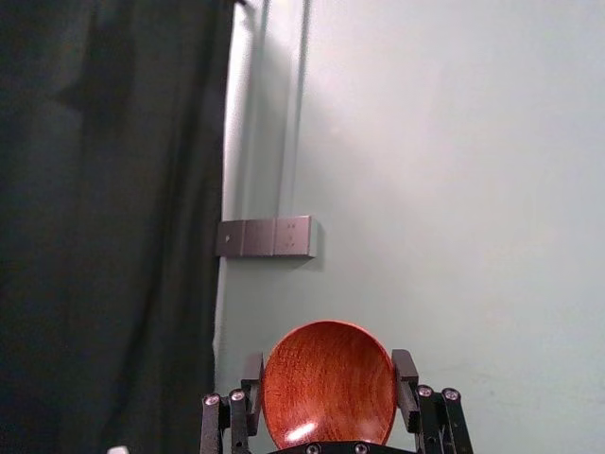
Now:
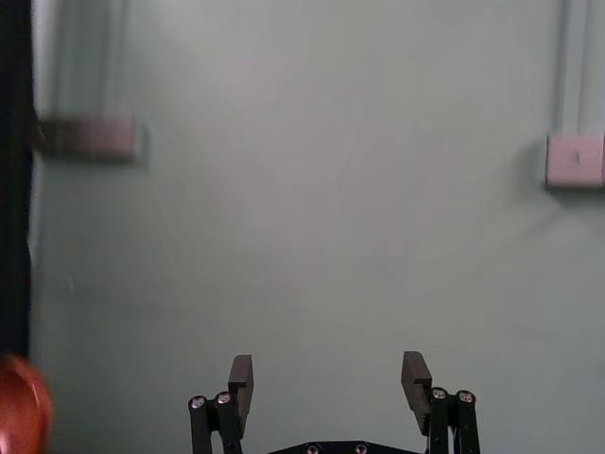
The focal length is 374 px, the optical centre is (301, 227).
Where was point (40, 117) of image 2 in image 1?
[226, 224]
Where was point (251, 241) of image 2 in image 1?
[445, 349]
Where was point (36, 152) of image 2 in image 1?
[223, 257]
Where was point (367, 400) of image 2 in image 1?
out of view
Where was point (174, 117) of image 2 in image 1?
[348, 215]
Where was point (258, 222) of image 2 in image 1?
[452, 326]
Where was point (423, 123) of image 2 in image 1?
out of view
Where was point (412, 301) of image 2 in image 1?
out of view
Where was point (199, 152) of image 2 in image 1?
[377, 249]
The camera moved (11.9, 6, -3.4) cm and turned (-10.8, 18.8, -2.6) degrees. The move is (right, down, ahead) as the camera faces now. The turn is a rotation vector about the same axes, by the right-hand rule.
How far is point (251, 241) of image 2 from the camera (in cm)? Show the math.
Same point in image 1: (445, 349)
Lens distortion: small
With the camera's turn undone = (445, 349) rotated by (10.8, -18.8, 2.6) degrees = (309, 272)
Shift in x = 309 - 251 = 58 px
Pixels from centre = 309 - 301 = 8 px
Depth = (focal length × move right - pixels from centre × move ahead) / shift = (374 × 11.9 - 8 × (-3.4)) / 58 = (4450.6 - (-27.2)) / 58 = 4477.8 / 58 = 77.2 cm
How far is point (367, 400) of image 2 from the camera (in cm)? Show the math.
Same point in image 1: out of view, so can't triangulate
Estimated depth ≈ 70.8 cm
